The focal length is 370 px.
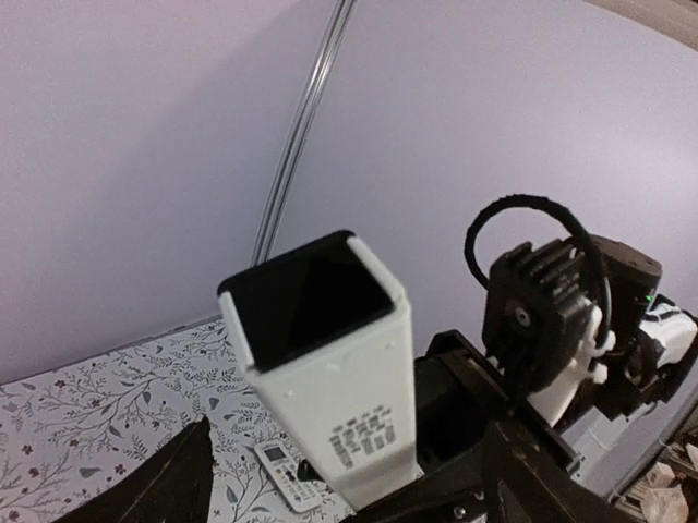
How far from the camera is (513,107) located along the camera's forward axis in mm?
610

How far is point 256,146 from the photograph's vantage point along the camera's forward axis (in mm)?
735

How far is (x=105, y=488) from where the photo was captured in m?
0.35

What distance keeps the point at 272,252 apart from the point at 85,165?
526 mm

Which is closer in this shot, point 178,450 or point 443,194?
point 178,450

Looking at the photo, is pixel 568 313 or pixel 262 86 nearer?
pixel 568 313

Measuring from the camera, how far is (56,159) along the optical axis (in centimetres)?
38.8

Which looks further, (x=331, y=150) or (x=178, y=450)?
(x=331, y=150)

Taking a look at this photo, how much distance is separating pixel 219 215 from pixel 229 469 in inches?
19.11

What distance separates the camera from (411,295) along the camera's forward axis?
2.470 feet

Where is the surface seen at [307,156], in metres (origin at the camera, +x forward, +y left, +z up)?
(0.828, 0.090, 0.230)

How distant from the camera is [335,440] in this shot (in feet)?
0.24

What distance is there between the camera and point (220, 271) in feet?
2.66

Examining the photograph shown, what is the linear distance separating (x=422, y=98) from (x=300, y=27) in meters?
0.29

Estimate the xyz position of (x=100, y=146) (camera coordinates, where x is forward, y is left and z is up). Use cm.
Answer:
(44.3, 35.5, 16.0)

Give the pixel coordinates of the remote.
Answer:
(289,477)

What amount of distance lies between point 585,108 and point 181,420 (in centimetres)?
88.1

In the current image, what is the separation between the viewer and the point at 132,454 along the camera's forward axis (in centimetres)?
42.0
